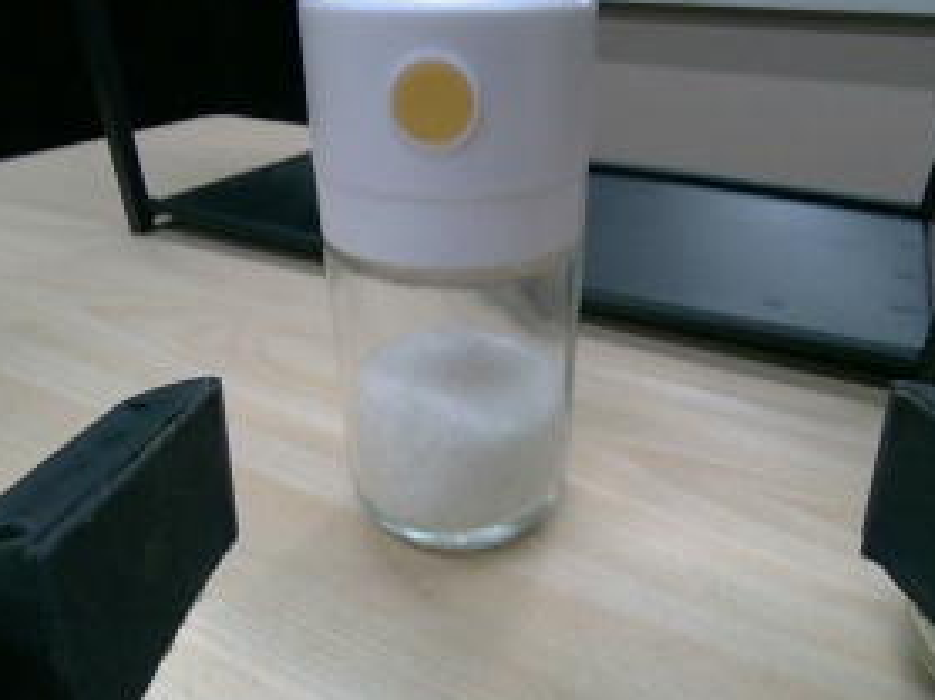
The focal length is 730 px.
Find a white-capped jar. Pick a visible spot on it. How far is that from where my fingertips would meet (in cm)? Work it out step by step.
Where the fingertips would meet: pixel (537, 403), depth ≈ 11.2 cm
White-capped jar: pixel (442, 65), depth ≈ 12.5 cm
Ahead = object depth - fingertip depth = 12.5 - 11.2 = 1.3 cm
Right of the fingertips ≈ -1.5 cm
Down from the fingertips ≈ -5.7 cm
Straight-line distance = sqrt(ahead^2 + right^2 + down^2) = sqrt(1.3^2 + (-1.5)^2 + (-5.7)^2) = 6.0 cm
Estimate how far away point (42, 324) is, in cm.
30.3
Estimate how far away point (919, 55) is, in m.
1.34
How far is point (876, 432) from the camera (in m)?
0.24
